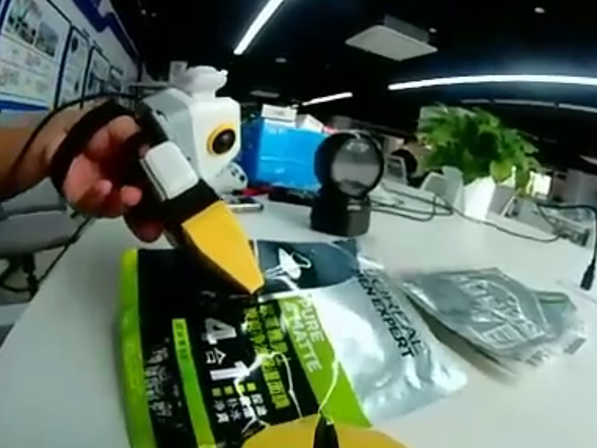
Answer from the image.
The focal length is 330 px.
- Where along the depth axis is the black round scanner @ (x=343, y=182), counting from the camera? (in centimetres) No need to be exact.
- Somewhere near 42 centimeters.
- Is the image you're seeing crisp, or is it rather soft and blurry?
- It's rather soft and blurry, with little fine detail.
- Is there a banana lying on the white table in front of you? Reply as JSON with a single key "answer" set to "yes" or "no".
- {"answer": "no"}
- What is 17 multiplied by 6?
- 17 multiplied by 6 is 102.
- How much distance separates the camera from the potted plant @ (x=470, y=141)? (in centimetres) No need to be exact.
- It's roughly 77 centimeters from the lens.
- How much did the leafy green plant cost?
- I can't tell what the plant cost from this photo.
